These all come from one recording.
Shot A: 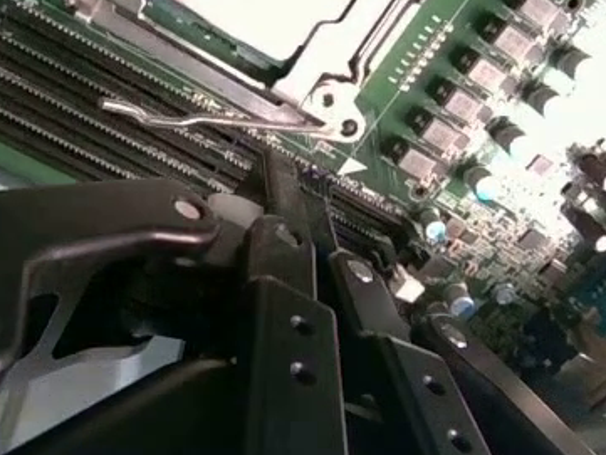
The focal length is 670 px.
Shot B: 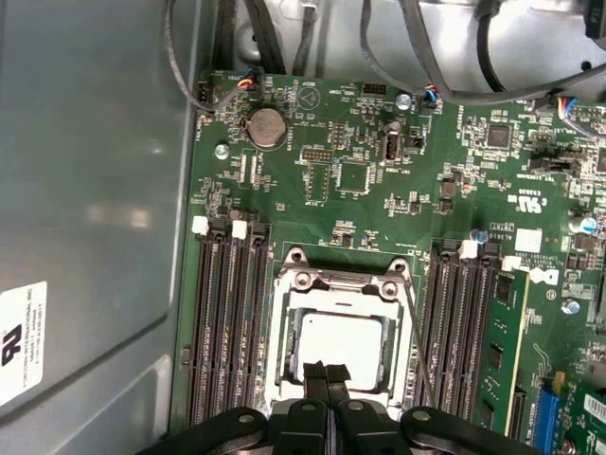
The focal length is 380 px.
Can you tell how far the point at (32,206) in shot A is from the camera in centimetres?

9.1 cm

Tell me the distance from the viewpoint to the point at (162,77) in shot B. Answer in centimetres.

16.6 cm

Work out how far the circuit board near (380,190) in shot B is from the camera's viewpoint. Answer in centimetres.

20.2 cm

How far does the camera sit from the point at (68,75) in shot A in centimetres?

17.6 cm

